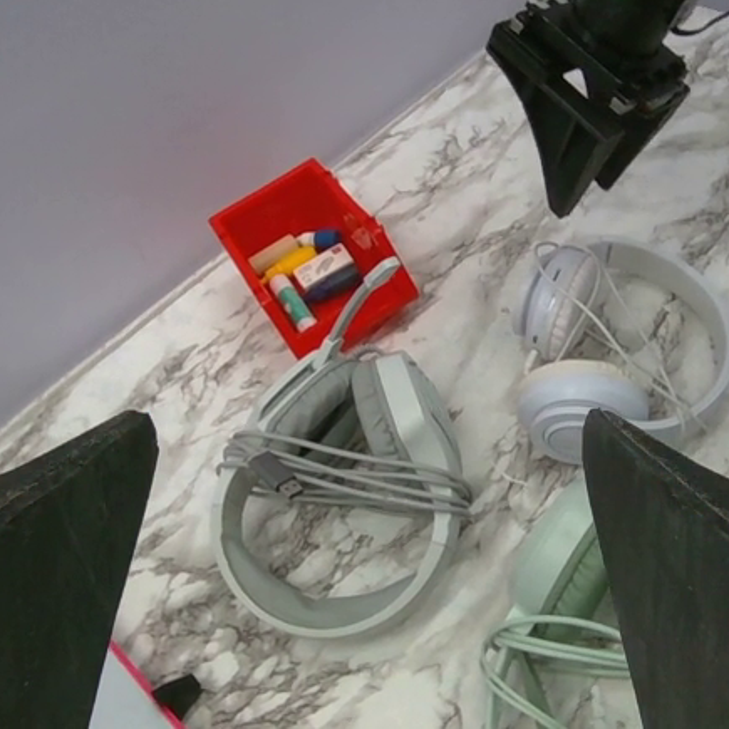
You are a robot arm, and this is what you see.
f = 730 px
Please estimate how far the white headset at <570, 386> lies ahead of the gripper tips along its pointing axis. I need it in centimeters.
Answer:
20cm
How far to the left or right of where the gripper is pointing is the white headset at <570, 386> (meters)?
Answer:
0.12m to the right
